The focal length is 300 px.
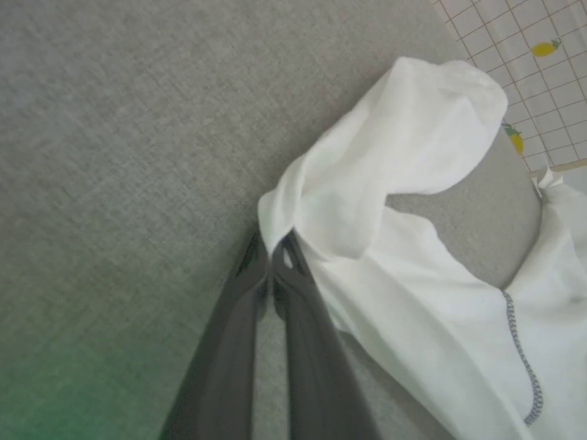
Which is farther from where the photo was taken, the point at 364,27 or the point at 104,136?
the point at 364,27

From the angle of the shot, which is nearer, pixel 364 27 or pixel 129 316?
pixel 129 316

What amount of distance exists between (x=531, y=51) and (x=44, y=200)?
2.947 feet

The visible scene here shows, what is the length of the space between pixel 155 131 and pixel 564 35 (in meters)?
0.862

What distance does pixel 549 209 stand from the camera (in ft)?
0.965

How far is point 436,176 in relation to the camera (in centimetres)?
15.3

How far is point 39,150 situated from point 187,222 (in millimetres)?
44

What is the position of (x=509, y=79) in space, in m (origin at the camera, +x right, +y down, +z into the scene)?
(0.495, -0.323, 0.718)

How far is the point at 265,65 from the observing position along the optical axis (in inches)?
4.75

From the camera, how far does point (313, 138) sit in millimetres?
131

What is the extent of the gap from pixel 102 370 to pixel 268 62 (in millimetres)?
123

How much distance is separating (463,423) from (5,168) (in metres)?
0.196

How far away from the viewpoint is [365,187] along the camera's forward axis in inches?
4.64

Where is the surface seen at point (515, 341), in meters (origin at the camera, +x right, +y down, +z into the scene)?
(0.131, 0.072, 0.190)

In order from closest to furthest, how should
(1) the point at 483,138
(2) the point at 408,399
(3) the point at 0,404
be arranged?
1. (3) the point at 0,404
2. (2) the point at 408,399
3. (1) the point at 483,138

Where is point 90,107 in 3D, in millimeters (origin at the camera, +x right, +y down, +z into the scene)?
(-59, -32, 79)

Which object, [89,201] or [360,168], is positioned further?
[360,168]

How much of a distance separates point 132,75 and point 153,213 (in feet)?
0.146

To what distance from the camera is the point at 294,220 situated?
111 mm

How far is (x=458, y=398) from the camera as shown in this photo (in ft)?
0.459

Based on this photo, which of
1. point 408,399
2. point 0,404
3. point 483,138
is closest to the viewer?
point 0,404

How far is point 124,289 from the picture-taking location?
0.261 feet

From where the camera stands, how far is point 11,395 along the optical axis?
0.063 metres
